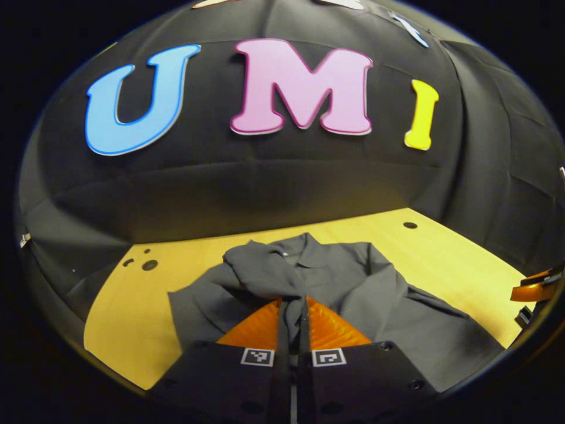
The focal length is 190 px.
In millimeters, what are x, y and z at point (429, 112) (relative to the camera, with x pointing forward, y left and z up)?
(392, -474, 380)

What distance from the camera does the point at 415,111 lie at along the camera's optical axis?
38.8cm

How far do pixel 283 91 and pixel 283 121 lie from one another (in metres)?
0.079

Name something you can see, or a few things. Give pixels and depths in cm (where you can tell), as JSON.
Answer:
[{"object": "small square black-and-white marker", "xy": [257, 356]}, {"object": "dark grey collared garment", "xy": [331, 282], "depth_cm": 34.0}, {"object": "pale wooden worktop", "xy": [448, 253], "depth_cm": 36.6}]

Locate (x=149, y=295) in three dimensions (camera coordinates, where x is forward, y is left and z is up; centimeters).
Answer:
(29.6, 29.4, -20.1)

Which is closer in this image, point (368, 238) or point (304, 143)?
point (304, 143)

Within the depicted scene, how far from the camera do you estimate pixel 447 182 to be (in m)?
0.549

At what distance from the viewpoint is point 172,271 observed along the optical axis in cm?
38.4

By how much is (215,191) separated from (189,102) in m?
0.251

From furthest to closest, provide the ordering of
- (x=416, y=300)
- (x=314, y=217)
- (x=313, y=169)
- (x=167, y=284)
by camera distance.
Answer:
(x=314, y=217) > (x=313, y=169) > (x=167, y=284) > (x=416, y=300)

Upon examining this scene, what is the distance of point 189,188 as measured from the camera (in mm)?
412

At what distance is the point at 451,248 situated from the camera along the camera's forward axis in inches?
15.11

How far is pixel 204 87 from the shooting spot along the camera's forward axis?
0.952 feet

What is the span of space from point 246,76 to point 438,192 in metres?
0.821

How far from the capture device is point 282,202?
0.495m

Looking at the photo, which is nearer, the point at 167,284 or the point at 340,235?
the point at 167,284

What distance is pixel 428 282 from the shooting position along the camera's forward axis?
294 mm

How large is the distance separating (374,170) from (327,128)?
0.201 metres
